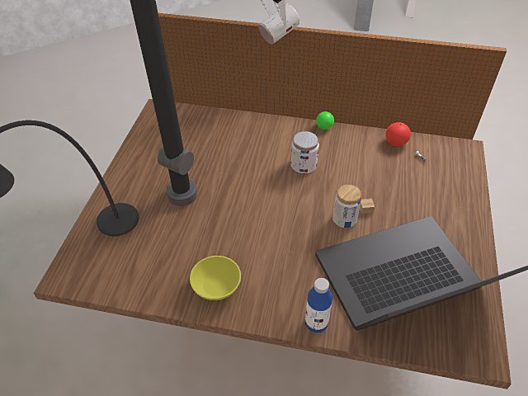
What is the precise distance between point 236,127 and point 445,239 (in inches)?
28.93

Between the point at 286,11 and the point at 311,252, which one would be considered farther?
the point at 286,11

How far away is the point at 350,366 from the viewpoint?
1.751 m

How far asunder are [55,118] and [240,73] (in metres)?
1.335

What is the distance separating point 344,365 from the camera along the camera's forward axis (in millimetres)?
1755

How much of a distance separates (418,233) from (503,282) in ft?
2.776

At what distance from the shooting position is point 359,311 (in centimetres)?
119.2

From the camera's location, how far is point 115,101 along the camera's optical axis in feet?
9.075

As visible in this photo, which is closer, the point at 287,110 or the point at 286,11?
the point at 286,11

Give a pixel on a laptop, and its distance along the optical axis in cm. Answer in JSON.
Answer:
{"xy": [398, 271], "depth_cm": 126.5}

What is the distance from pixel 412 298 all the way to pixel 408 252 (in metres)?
0.136

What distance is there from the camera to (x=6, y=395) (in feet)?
5.550

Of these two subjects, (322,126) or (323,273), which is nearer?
(323,273)

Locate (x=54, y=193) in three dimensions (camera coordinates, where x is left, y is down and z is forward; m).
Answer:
(0.943, -0.020, 2.308)

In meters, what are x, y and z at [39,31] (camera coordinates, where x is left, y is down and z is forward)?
(1.351, -0.999, 3.077)

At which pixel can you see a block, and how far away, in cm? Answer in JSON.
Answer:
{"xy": [366, 205], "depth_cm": 139.6}

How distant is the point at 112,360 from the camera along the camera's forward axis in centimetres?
177.0

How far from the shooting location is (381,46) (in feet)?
5.265

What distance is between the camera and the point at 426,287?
1.235 m
